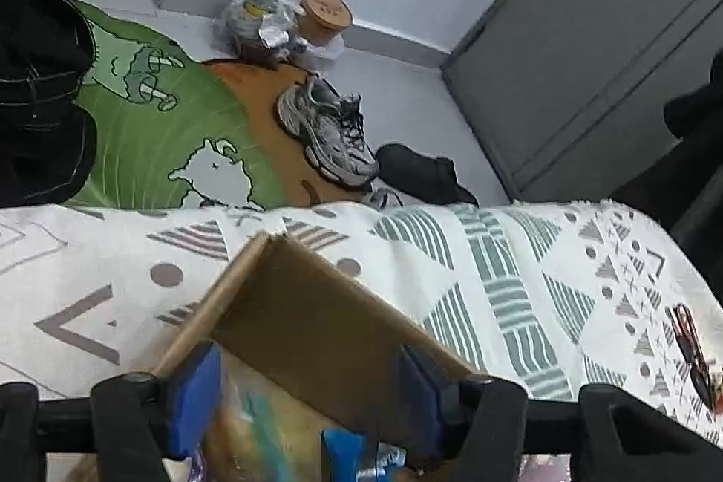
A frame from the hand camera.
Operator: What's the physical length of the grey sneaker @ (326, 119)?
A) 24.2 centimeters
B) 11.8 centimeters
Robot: A
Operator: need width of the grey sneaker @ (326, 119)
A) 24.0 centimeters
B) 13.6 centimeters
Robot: B
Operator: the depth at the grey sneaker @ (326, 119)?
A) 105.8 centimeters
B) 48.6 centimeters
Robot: A
